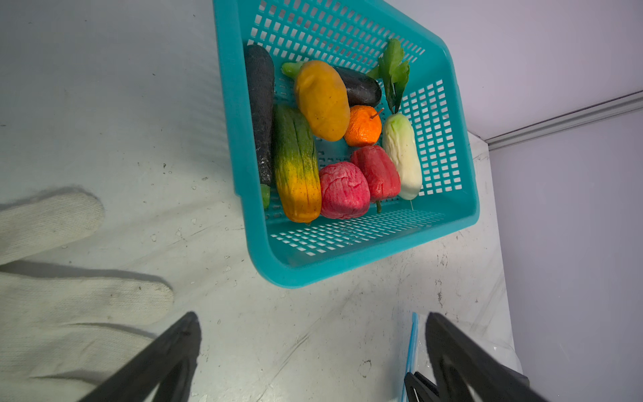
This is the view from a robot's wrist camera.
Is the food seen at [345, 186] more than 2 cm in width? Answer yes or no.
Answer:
yes
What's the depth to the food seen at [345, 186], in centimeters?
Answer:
24.7 cm
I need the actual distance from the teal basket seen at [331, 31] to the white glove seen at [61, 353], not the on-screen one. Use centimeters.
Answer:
36.4 cm
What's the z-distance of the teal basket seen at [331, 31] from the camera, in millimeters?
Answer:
271 mm
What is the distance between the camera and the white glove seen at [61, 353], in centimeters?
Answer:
15.4 cm
